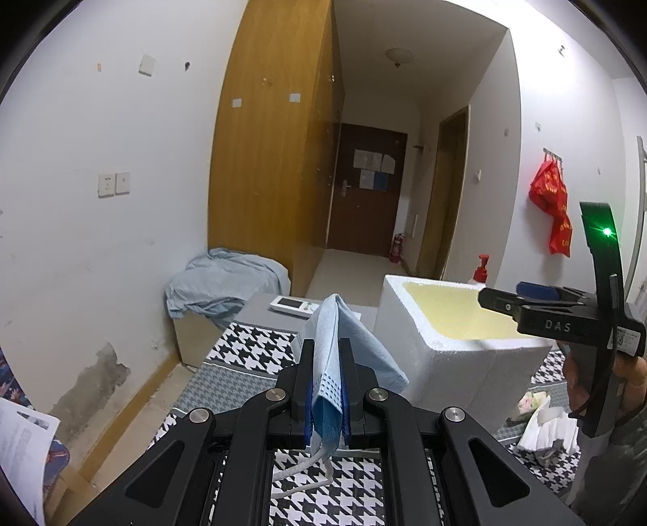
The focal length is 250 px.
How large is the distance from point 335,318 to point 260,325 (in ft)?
1.23

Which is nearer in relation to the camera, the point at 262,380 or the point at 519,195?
the point at 262,380

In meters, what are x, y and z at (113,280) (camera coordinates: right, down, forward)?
(-0.846, -0.005, 0.727)

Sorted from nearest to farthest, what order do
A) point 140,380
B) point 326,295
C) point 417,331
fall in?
point 417,331, point 140,380, point 326,295

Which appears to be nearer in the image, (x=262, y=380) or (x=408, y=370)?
(x=408, y=370)

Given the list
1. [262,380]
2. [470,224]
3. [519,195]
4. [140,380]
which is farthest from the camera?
[470,224]

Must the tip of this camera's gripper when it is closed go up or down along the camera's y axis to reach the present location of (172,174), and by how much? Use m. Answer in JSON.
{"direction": "up", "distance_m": 0.562}

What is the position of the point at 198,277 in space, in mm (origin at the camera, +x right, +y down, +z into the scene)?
(-662, -21, 1184)

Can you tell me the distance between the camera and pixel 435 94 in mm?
2358

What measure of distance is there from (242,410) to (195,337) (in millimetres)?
1256

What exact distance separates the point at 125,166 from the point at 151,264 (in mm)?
481

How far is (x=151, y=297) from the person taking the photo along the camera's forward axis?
997 millimetres

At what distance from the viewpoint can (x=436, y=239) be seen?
8.864 ft

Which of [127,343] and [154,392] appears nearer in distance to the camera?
[127,343]

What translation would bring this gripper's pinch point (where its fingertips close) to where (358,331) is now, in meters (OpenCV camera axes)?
(0.021, -0.004, 0.022)

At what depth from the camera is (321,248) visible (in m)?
3.23

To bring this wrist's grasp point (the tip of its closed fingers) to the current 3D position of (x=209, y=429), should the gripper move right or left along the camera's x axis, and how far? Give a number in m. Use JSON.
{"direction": "left", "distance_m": 0.034}

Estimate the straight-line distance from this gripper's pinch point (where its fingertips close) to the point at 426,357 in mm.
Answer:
102

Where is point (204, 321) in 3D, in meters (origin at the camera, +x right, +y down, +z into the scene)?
(-0.574, 0.186, 1.074)

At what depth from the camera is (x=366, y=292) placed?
260.2cm

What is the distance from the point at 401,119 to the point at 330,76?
2142 mm

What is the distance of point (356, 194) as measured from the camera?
370.5 cm

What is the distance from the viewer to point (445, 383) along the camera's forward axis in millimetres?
189

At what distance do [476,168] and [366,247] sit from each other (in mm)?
2517

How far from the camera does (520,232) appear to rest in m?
1.16

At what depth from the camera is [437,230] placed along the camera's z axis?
2.67 m

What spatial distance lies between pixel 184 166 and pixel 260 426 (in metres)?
1.39
